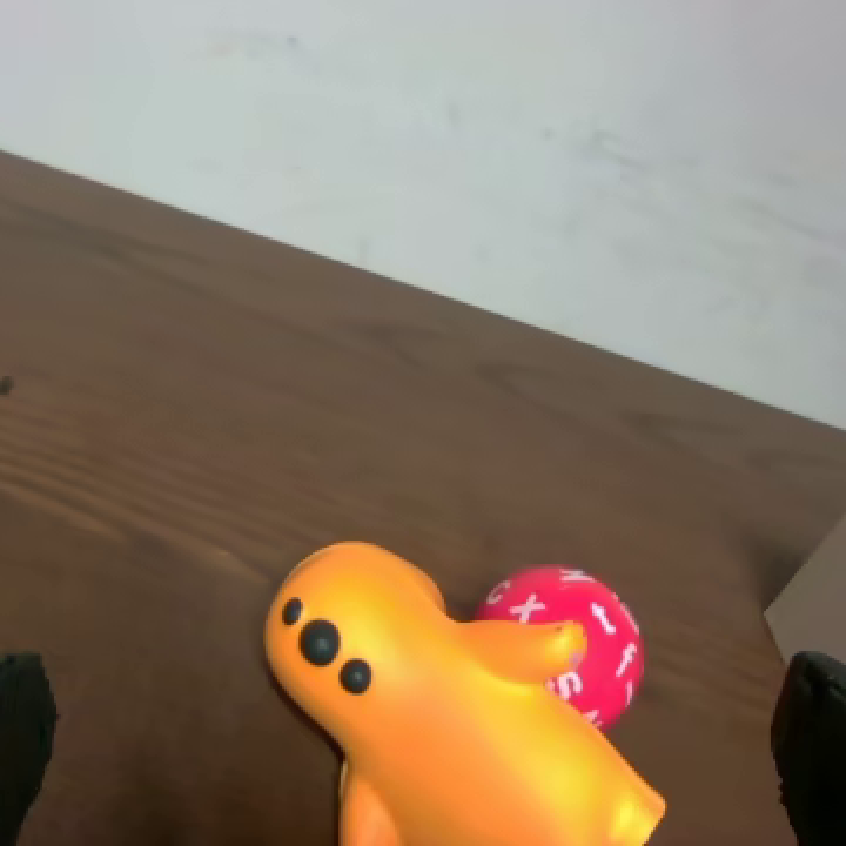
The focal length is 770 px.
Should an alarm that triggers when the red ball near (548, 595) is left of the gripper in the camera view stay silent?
yes
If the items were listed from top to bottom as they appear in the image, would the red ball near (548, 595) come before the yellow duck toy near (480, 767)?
yes
